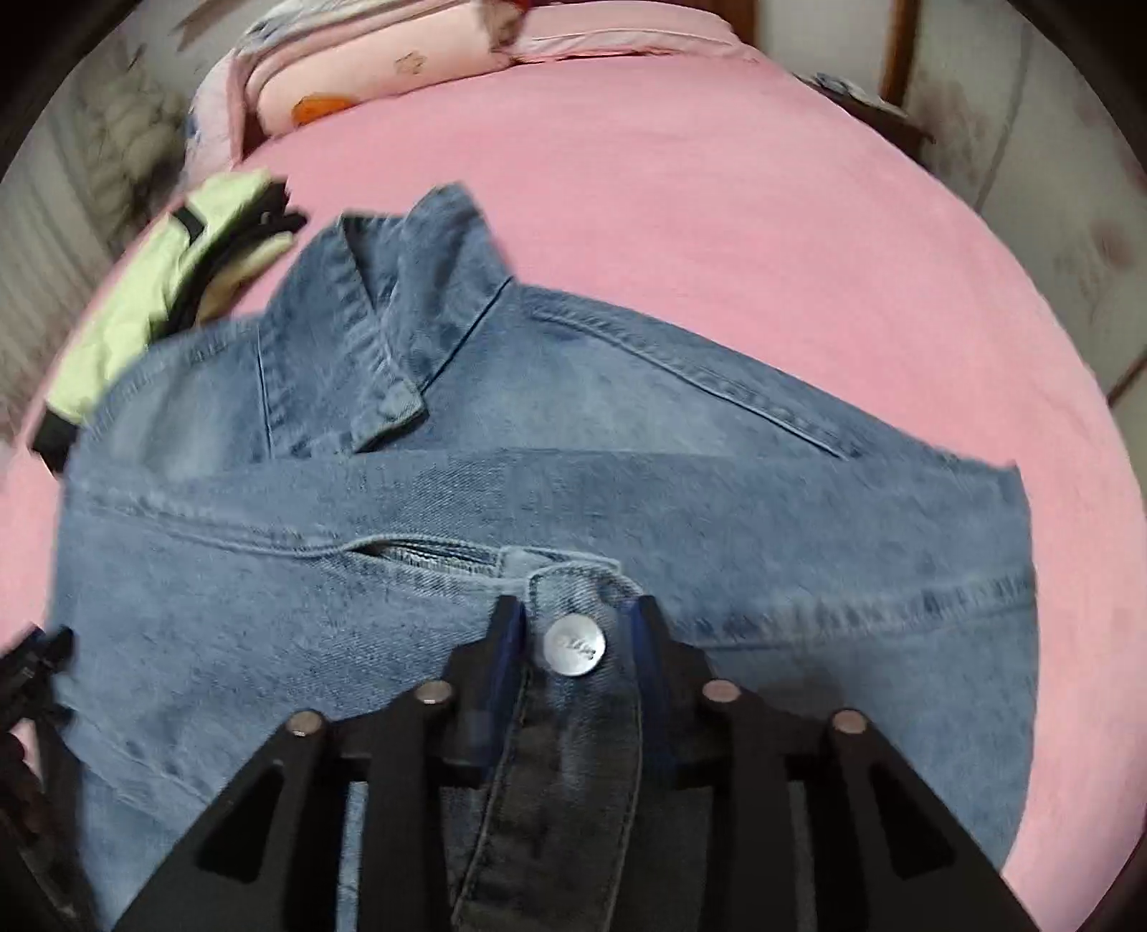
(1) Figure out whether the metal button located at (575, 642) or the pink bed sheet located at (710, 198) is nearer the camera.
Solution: metal button
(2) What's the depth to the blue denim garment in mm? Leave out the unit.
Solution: 140
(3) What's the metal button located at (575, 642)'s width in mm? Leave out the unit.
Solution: 17
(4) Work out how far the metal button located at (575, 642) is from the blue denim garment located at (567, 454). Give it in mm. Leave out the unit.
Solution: 59
